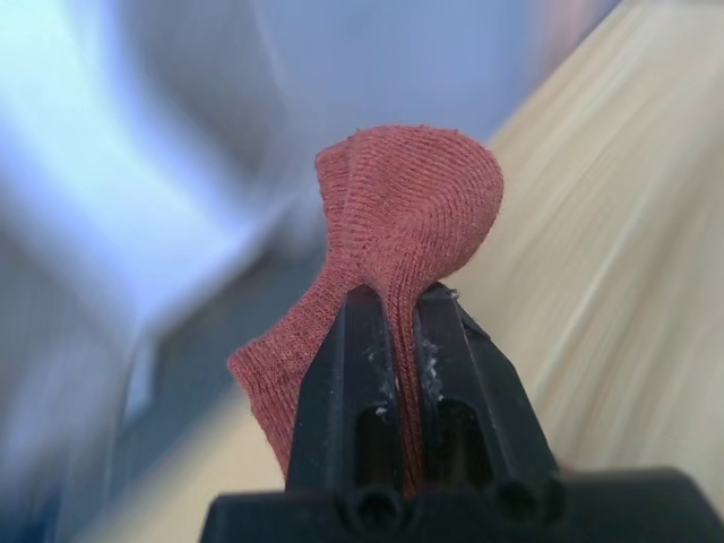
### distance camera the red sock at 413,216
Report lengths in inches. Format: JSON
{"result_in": 3.9}

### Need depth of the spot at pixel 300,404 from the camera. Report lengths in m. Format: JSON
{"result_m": 0.067}

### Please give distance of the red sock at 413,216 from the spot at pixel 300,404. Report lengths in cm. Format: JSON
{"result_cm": 5.0}

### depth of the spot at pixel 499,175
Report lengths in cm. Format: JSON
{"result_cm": 10.4}

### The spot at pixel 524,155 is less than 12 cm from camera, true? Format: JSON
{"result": false}

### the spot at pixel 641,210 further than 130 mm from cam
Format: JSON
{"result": true}

